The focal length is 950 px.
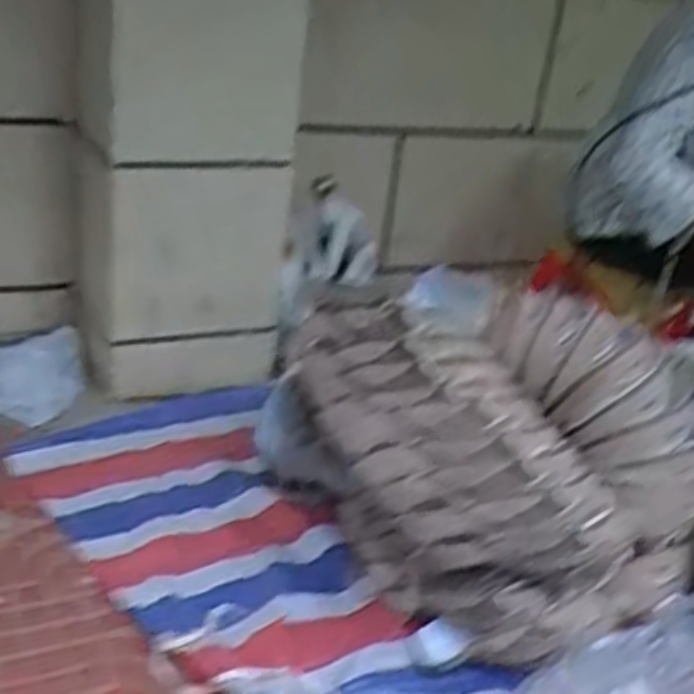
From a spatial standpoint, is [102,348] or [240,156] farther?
[102,348]

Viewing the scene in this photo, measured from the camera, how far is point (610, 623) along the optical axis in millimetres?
1115

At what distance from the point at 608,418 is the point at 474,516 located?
0.24m

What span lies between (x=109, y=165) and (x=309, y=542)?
58.7 centimetres

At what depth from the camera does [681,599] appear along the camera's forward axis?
1.16 meters

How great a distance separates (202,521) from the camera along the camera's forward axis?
139.3 centimetres

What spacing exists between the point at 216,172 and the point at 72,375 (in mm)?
438

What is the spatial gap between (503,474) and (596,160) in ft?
2.13

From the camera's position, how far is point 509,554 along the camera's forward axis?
1.08 meters

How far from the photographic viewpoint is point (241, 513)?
1408 millimetres

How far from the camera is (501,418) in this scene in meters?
1.08

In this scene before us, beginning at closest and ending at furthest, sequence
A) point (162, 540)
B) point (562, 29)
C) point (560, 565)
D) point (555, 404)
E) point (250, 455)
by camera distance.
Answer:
point (560, 565), point (555, 404), point (162, 540), point (250, 455), point (562, 29)

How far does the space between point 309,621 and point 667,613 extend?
445 mm

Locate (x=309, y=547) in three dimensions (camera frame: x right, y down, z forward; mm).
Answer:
(-53, 283, 1336)

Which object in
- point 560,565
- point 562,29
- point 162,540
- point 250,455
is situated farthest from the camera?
point 562,29

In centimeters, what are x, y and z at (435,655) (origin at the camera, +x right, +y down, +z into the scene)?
(10.9, 38.1, 116.1)

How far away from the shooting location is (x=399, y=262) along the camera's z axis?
1839 millimetres

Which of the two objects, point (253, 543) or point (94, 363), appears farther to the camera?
point (94, 363)

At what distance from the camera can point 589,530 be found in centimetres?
107.4

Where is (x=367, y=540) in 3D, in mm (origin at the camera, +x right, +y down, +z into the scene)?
(28, 265, 1294)

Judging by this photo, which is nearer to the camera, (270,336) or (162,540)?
(162,540)

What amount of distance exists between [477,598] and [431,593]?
5.9cm

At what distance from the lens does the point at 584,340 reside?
1.20 metres
